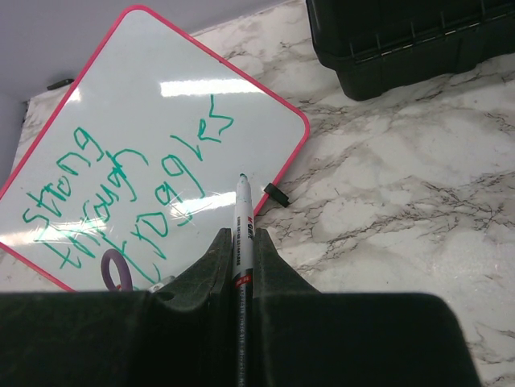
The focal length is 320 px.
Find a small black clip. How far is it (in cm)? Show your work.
Position in the image: (274, 193)
Edge pixels: (266, 186), (288, 204)
Size in the image = sqrt((288 - 266)^2 + (204 - 186)^2) = 28 px
Physical size: about 3.7 cm
Depth = focal length * physical size / size in the image = 320 * 3.7 / 28 = 42.3 cm
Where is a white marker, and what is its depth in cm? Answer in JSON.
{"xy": [244, 211], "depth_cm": 15.5}
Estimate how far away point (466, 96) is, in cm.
36.6
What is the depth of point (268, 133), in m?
0.40
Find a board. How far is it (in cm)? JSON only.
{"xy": [131, 169], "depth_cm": 39.2}
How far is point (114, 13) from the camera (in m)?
0.56
